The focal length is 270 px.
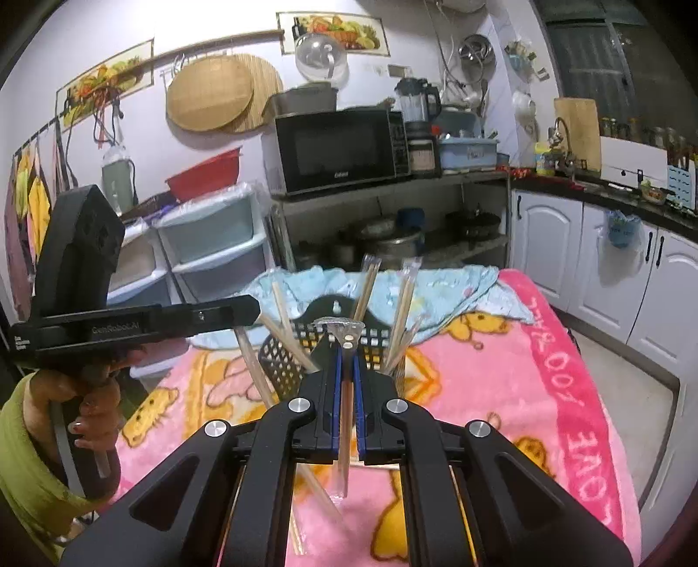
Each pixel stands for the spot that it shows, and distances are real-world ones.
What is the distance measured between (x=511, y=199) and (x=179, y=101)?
1641 mm

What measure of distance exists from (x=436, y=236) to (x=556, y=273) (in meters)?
0.69

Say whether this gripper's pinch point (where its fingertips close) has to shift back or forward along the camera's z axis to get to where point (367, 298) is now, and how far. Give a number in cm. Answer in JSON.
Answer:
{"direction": "forward", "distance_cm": 17.9}

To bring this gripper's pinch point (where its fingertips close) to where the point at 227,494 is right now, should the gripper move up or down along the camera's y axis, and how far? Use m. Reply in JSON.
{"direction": "down", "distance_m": 0.022}

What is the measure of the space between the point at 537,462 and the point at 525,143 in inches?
69.48

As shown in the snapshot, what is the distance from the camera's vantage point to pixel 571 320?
102.9 cm

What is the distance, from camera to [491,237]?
124.2cm

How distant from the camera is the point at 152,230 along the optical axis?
673mm

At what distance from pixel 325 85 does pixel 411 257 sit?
71.8cm

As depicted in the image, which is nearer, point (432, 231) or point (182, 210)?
point (182, 210)

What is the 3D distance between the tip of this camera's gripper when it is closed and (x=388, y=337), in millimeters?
202

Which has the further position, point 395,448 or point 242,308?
point 242,308

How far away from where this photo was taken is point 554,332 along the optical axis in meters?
0.39

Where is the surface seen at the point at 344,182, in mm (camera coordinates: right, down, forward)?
(-5, -338, 827)

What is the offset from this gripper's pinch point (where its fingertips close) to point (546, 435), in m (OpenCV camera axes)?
(0.256, 0.155, 0.103)

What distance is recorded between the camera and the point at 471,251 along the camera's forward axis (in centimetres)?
115.8

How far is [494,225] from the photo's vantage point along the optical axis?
1.22 metres

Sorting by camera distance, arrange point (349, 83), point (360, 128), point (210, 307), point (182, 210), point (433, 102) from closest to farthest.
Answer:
point (210, 307) < point (182, 210) < point (360, 128) < point (433, 102) < point (349, 83)

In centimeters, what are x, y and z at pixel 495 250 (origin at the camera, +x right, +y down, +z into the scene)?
(84.1, -20.5, 134.1)

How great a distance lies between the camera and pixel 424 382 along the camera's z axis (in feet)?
1.23

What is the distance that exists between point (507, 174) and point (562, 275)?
58.3cm

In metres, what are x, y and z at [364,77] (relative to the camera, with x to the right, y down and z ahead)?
(0.090, -1.036, 1.034)

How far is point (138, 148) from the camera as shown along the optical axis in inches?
29.85

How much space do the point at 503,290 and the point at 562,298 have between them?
91.0 centimetres

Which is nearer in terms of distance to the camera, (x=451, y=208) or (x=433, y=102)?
(x=433, y=102)

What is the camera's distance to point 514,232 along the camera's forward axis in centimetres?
124.0

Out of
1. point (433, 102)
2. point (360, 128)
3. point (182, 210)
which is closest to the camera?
point (182, 210)
